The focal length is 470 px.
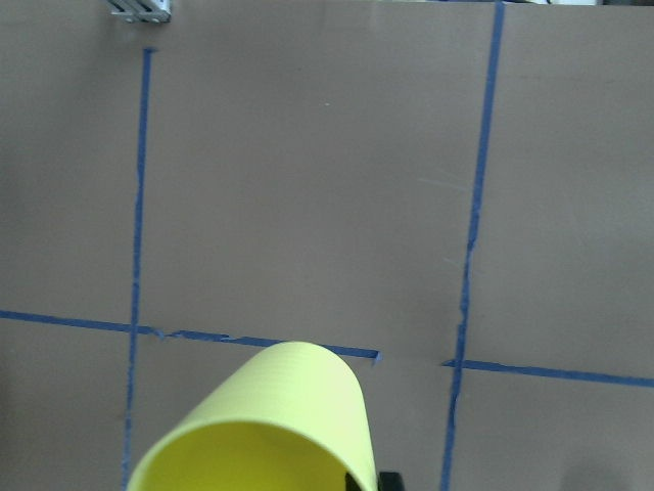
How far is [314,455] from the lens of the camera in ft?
0.615

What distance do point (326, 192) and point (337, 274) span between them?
0.097 m

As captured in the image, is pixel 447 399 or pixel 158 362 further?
pixel 158 362

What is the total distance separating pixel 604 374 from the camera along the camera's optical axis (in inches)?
20.71

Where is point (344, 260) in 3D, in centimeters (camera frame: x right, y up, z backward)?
(2.0, -1.9, -55.4)

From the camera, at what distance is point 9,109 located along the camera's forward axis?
59.4 centimetres

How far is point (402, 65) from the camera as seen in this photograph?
0.535 meters

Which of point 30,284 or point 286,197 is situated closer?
point 286,197

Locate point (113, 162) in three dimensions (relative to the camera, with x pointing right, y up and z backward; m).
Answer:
(-0.263, 0.101, -0.581)

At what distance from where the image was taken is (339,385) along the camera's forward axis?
0.560 feet

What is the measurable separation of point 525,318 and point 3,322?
64.8cm

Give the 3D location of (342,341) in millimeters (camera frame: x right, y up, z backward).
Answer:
(17, -115, -558)

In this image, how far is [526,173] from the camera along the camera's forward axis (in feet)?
1.722

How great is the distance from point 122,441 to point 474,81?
60.8 centimetres

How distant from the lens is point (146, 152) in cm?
57.5

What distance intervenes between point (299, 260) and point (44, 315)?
339mm

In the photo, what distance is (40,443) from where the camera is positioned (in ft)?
2.001

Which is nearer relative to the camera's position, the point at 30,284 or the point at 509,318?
the point at 509,318

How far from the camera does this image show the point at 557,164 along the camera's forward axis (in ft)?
1.708

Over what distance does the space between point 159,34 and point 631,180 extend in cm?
56.4
